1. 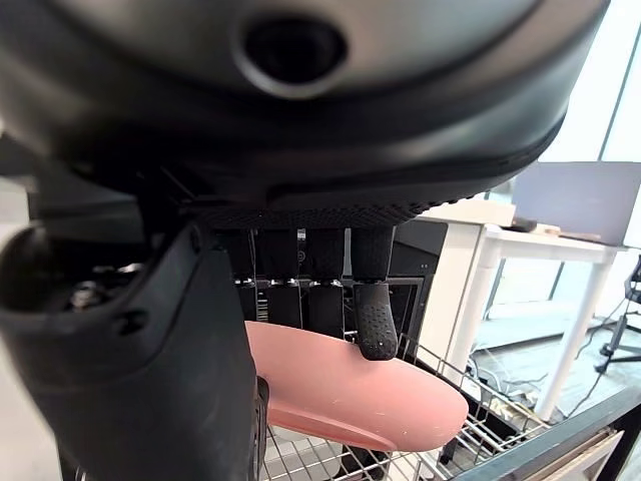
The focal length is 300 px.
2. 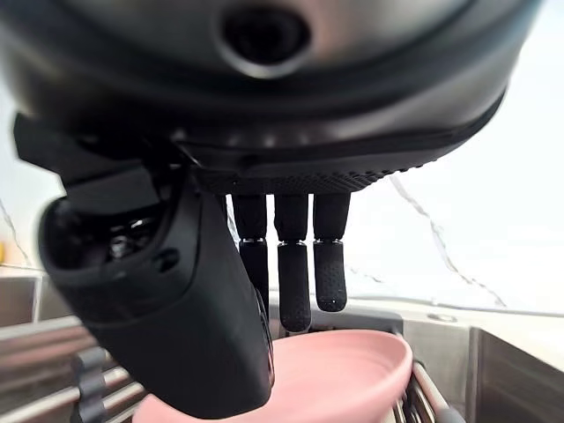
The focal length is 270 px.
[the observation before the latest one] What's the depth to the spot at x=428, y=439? around 0.117 metres
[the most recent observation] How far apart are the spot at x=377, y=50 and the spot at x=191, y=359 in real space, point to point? around 0.072 metres
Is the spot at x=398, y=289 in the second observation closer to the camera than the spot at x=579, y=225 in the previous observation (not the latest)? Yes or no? yes
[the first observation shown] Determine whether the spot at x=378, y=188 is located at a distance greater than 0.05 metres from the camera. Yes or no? yes
